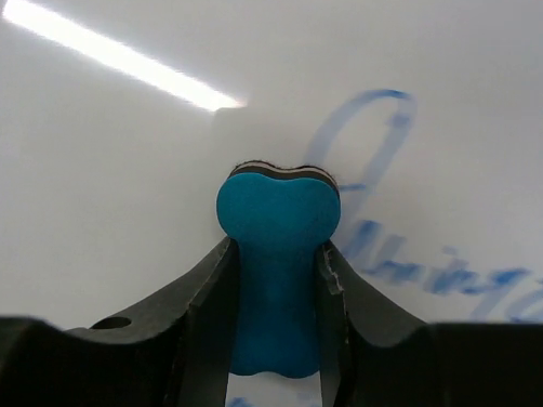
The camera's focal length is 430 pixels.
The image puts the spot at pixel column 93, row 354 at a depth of 5 centimeters.
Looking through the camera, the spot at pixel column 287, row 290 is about 13 centimeters away.
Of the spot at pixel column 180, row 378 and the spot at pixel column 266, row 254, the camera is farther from the spot at pixel column 266, row 254.
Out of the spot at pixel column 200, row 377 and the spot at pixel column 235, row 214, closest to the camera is the spot at pixel column 200, row 377.
